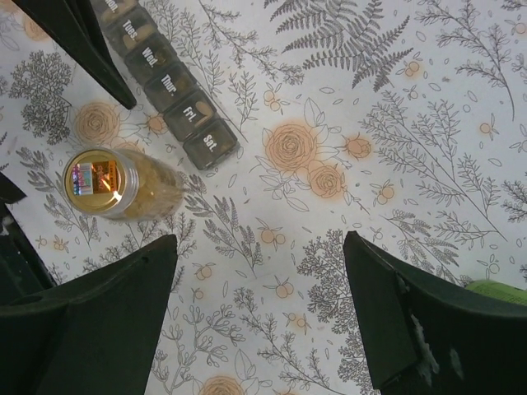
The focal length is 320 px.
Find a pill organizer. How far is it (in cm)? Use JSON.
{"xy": [170, 86], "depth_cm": 25.5}
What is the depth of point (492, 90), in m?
0.27
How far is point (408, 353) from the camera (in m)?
0.09
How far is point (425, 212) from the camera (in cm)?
26.6
